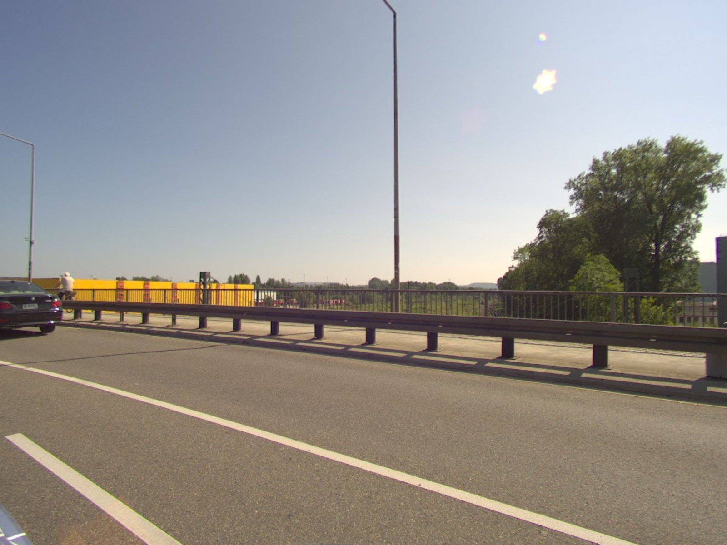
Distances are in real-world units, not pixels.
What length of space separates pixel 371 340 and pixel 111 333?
8.01 m

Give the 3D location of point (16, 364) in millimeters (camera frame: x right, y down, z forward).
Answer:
(-6140, 1574, 7706)

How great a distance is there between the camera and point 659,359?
7298mm

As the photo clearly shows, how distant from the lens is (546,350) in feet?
26.6

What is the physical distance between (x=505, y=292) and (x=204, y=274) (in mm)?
15183

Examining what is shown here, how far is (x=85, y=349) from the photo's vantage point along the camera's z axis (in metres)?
9.49

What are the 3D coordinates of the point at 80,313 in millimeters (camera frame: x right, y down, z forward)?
(-7151, 1011, 11076)

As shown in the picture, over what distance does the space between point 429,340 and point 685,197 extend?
3494 inches

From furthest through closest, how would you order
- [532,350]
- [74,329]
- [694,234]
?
1. [694,234]
2. [74,329]
3. [532,350]

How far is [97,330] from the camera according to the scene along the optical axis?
1301 centimetres

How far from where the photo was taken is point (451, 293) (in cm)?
1081

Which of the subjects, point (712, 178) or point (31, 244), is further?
point (712, 178)

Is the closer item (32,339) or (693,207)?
(32,339)

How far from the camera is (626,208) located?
7963 cm

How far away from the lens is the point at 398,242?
12.1 metres

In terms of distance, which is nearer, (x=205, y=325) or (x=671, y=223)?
(x=205, y=325)

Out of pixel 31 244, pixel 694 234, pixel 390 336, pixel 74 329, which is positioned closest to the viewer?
pixel 390 336

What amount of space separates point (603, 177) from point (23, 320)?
290 feet

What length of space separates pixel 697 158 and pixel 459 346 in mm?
89440

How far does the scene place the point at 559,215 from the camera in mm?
80004

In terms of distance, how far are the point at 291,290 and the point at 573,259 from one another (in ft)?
238

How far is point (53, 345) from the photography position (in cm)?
994

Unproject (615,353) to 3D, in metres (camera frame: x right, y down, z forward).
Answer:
(4.20, 1.32, 7.81)
